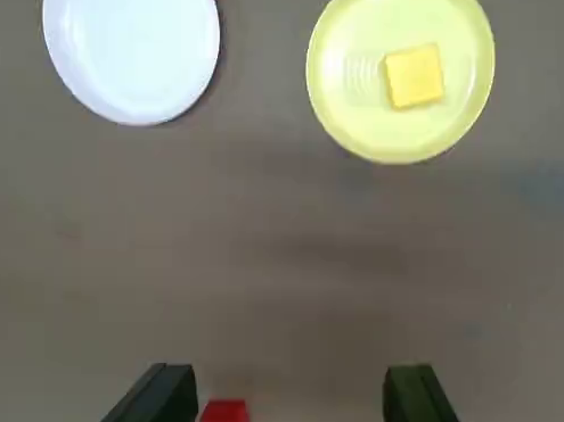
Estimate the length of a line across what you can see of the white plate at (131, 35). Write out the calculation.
Real span ≈ 18.4 cm
Edge pixels: (46, 42), (220, 42)
Apparent span = 220 − 46 = 174 px
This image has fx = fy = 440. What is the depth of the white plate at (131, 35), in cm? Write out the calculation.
Depth = focal length × real span ÷ apparent span = 440 × 18.4 ÷ 174 = 46.5 cm
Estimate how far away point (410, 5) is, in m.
0.43
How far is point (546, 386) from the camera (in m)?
0.54
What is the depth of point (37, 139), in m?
0.50
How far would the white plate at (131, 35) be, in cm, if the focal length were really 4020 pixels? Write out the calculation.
Depth = focal length × real span ÷ apparent span = 4020 × 18.4 ÷ 174 = 425.1 cm
